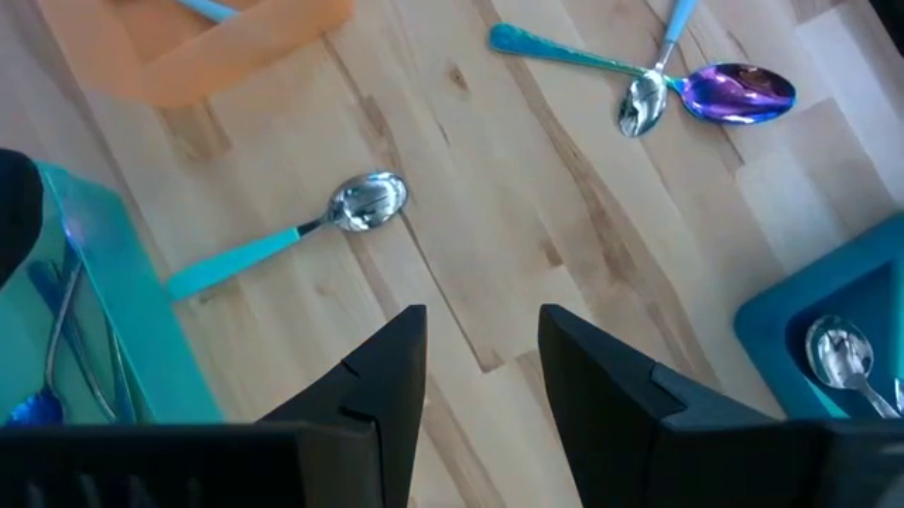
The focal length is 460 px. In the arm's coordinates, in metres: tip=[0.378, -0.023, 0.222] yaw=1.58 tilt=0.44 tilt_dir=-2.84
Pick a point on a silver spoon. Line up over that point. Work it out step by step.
Silver spoon: at (841, 354)
Spot straight below the gripper: (507, 298)
Offset right in the picture ≈ 0.213 m
Offset up in the picture ≈ -0.034 m
Picture right, in the arm's axes = (cos(yaw), sin(yaw)) = (cos(1.58), sin(1.58)) = (-0.009, 1.000)
Picture up, in the arm's axes = (-sin(yaw), cos(yaw)) = (-1.000, -0.009)
Move = offset right · picture right + offset up · picture up = 0.213 · (-0.009, 1.000) + (-0.034) · (-1.000, -0.009) = (0.032, 0.213) m
Target = tip + move = (0.378, -0.023) + (0.032, 0.213) = (0.410, 0.190) m
Length of the move = √(0.032² + 0.213²) = 0.215 m
Lined up before moving (within 0.02 m)? 0.215 ≥ 0.02, so no
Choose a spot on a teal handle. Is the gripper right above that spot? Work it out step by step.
Teal handle: at (238, 264)
Spot straight below the gripper: (507, 298)
Offset right in the picture ≈ -0.194 m
Offset up in the picture ≈ 0.024 m
Picture right, in the arm's axes = (cos(yaw), sin(yaw)) = (cos(1.58), sin(1.58)) = (-0.009, 1.000)
Picture up, in the arm's axes = (-sin(yaw), cos(yaw)) = (-1.000, -0.009)
Move = offset right · picture right + offset up · picture up = -0.194 · (-0.009, 1.000) + 0.024 · (-1.000, -0.009) = (-0.022, -0.194) m
Target = tip + move = (0.378, -0.023) + (-0.022, -0.194) = (0.356, -0.217) m
Length of the move = √((-0.022)² + (-0.194)²) = 0.195 m
Lined up (within 0.02 m)? 0.195 ≥ 0.02, so no
